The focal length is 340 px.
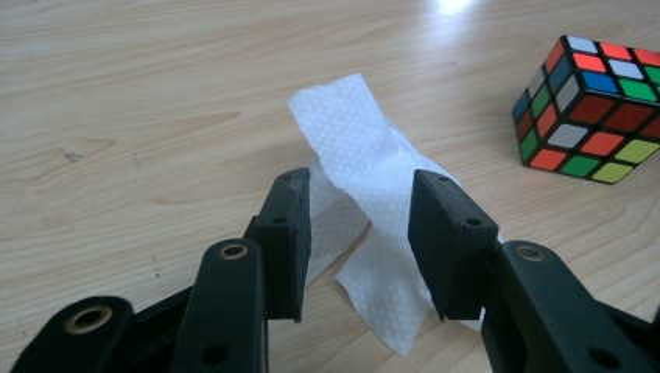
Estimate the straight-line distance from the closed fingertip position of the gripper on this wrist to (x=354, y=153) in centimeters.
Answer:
2.4

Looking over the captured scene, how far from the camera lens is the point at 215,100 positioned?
22.0 cm

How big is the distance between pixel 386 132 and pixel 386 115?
0.280 ft

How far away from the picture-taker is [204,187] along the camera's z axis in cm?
17.8

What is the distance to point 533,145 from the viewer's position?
19.8 centimetres

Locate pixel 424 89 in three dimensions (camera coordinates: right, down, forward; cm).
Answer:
(6.8, -7.1, 24.5)

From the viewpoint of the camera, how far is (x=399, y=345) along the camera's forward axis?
0.138m

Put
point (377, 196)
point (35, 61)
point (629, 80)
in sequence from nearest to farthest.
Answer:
point (377, 196)
point (629, 80)
point (35, 61)

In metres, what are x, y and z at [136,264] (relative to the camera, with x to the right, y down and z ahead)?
(-0.086, 0.035, 0.149)

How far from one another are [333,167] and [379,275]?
63 millimetres

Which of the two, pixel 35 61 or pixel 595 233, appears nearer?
pixel 595 233

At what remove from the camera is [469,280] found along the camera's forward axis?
0.075 metres

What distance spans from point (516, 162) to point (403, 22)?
17.1 cm

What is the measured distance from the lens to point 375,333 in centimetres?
14.0

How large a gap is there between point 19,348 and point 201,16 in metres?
0.257

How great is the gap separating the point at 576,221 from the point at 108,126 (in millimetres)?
272

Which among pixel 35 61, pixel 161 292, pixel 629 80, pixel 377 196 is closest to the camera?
pixel 377 196

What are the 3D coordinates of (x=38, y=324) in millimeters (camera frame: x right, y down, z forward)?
(-115, 54, 132)

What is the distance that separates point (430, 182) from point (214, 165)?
13.3 cm

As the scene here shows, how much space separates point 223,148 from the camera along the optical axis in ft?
0.640

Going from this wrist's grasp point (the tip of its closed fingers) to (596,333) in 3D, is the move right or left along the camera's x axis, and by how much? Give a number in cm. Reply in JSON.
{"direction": "right", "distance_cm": 3.0}

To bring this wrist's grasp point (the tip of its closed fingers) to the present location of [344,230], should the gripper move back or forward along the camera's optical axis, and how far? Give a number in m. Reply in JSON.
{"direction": "forward", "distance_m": 0.050}

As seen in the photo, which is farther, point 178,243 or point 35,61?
point 35,61

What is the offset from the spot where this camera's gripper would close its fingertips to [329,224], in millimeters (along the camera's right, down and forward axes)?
(-10, 10, 47)

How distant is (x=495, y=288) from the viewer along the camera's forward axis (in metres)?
0.071

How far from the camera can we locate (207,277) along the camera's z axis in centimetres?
6.2
